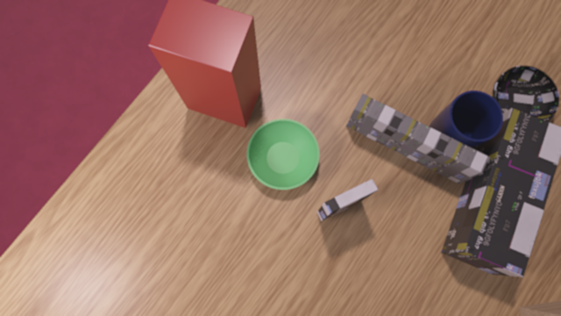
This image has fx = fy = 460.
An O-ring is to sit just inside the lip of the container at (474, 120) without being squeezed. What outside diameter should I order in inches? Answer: 2.9 in
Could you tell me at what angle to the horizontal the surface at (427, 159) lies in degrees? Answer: 90°
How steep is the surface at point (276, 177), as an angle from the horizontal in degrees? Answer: 41°
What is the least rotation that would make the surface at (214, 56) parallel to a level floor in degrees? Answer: 0°
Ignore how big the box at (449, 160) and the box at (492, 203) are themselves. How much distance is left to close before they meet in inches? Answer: 0.2 in
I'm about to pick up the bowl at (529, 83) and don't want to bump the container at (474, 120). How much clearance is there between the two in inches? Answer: 1.5 in
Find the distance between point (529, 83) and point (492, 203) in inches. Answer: 10.4 in
